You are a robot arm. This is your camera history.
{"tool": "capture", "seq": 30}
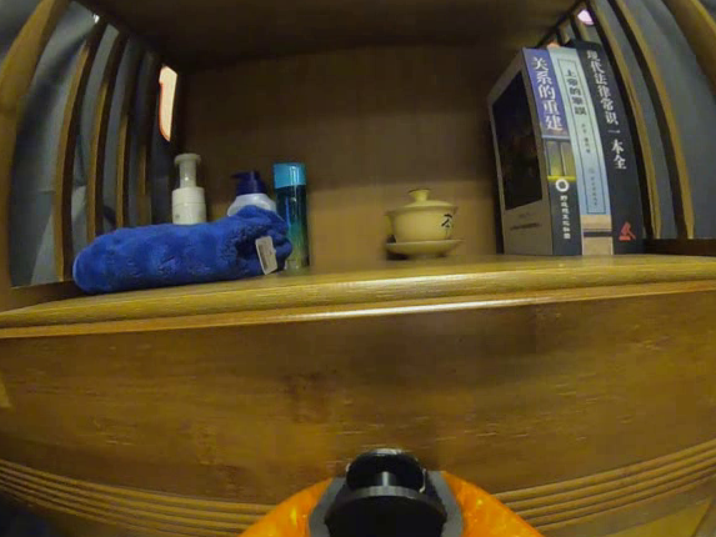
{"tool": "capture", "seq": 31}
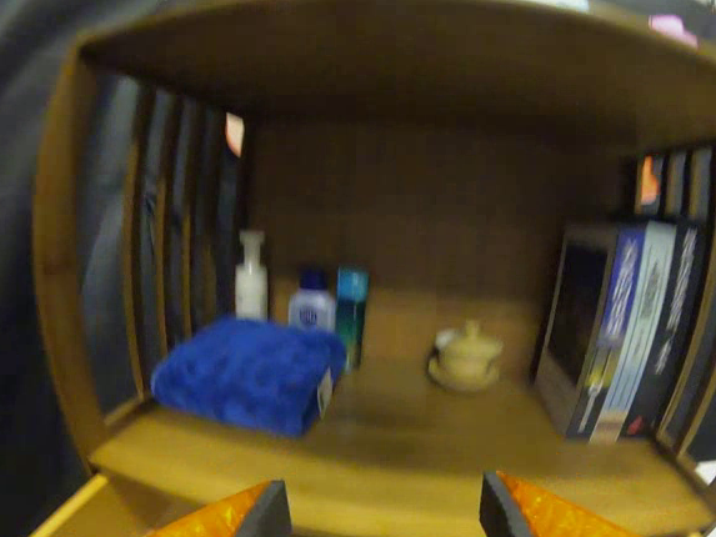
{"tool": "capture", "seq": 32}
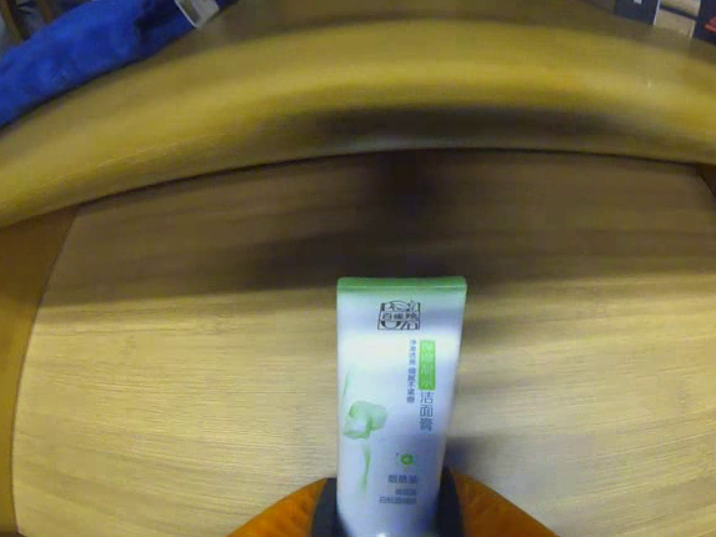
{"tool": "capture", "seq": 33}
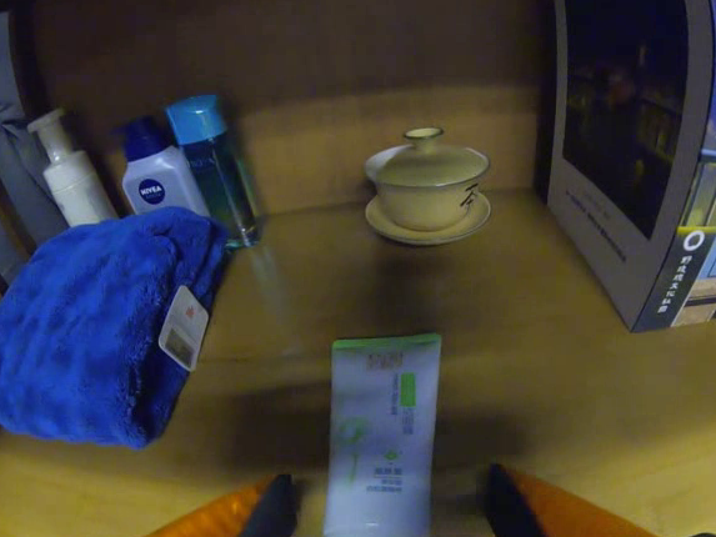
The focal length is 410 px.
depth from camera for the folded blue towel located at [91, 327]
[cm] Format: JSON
{"answer_cm": 18.2}
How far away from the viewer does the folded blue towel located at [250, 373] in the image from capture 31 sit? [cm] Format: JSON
{"answer_cm": 40.6}
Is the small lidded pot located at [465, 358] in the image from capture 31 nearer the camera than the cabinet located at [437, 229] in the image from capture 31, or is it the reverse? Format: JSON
{"answer": "small lidded pot"}
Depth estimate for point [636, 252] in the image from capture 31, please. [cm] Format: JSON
{"answer_cm": 33.4}
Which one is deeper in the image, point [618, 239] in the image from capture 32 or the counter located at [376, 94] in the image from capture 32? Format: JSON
{"answer": "point [618, 239] in the image from capture 32"}
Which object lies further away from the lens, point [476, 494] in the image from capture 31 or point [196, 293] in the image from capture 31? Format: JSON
{"answer": "point [196, 293] in the image from capture 31"}
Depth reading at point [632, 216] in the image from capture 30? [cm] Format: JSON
{"answer_cm": 34.1}
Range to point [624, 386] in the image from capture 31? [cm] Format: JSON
{"answer_cm": 35.0}
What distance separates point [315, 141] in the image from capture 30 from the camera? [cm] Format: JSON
{"answer_cm": 56.9}
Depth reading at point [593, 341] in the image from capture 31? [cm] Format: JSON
{"answer_cm": 35.8}
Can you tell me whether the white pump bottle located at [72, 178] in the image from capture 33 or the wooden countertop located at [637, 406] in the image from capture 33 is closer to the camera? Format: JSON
{"answer": "wooden countertop"}
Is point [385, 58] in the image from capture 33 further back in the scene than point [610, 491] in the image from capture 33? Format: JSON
{"answer": true}
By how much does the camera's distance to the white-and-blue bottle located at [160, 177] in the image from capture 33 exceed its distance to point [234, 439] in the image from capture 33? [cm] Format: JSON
{"answer_cm": 11.3}
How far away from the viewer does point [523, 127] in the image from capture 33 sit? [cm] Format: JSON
{"answer_cm": 29.1}
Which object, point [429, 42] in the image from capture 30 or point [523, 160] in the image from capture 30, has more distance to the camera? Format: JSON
{"answer": "point [429, 42] in the image from capture 30"}
